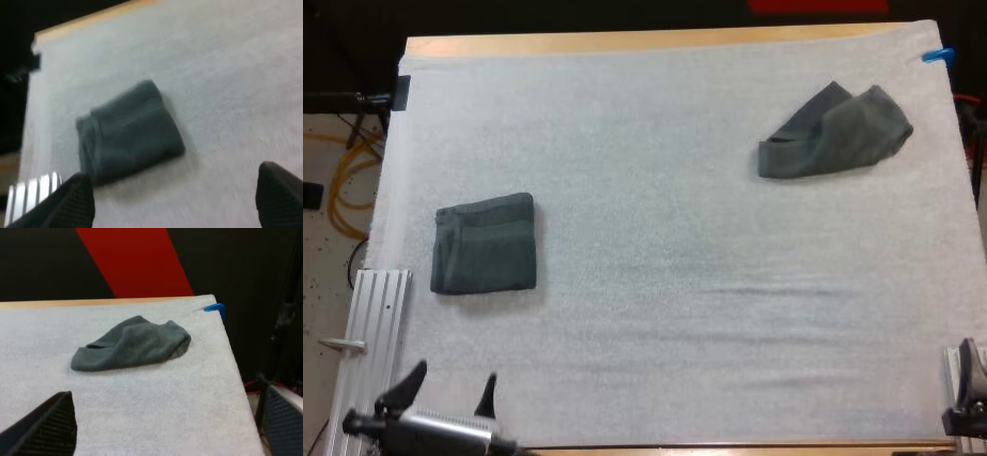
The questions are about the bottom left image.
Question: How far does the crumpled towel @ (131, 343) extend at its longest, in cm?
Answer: Roughly 23.2 centimeters.

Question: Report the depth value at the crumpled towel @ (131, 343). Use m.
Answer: Roughly 0.576 meters.

